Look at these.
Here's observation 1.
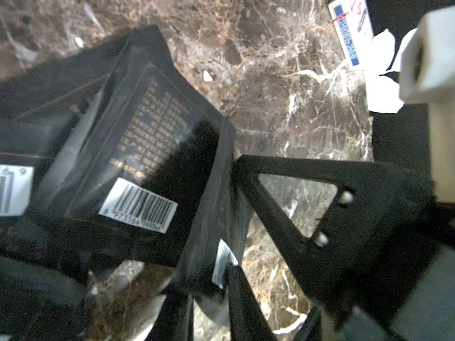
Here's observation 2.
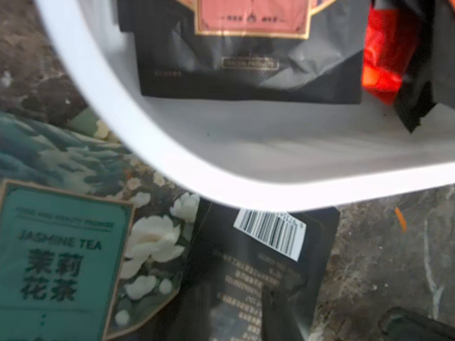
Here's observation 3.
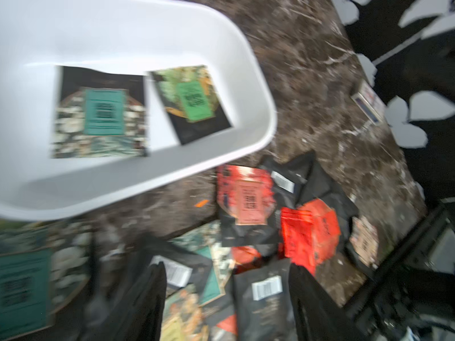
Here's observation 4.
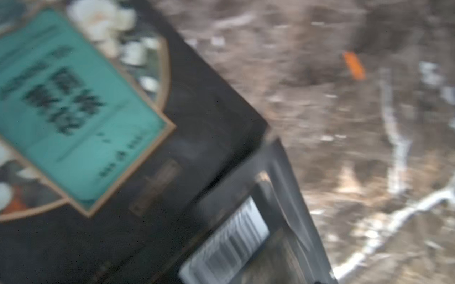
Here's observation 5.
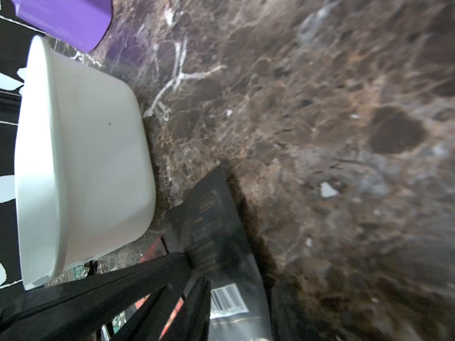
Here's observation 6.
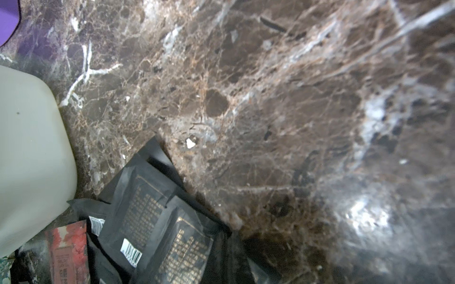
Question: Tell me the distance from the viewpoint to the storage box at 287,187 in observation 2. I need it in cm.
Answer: 6.4

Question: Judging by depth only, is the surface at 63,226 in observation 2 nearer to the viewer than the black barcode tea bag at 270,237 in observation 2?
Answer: Yep.

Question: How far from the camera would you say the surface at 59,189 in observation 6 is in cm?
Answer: 13.9

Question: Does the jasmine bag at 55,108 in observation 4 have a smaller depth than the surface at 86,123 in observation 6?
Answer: Yep.

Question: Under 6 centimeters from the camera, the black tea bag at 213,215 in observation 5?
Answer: Nope.

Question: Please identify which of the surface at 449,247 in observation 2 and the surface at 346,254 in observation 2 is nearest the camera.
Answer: surface at 346,254 in observation 2

